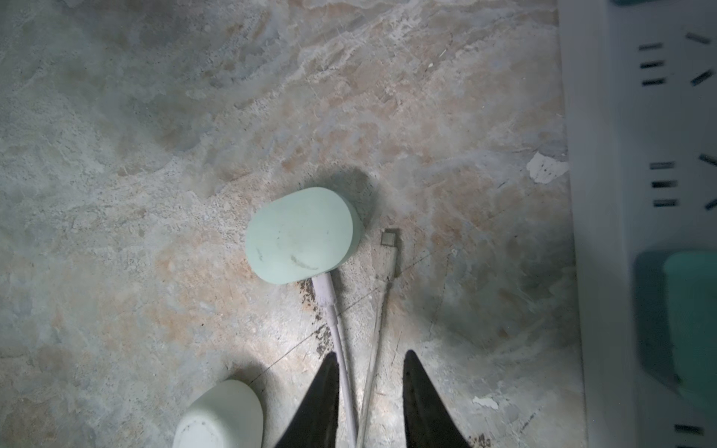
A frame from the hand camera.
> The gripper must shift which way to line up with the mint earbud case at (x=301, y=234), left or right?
Going by the photo, left.
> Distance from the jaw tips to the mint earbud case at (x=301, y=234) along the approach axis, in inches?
1.7 in more.
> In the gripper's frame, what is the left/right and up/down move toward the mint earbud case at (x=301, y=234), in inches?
You'd move 1.2 in to the left and 1.1 in up.
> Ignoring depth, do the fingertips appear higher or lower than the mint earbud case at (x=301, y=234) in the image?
The fingertips are lower in the image.
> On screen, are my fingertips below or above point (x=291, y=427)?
The fingertips appear above point (x=291, y=427) in the picture.
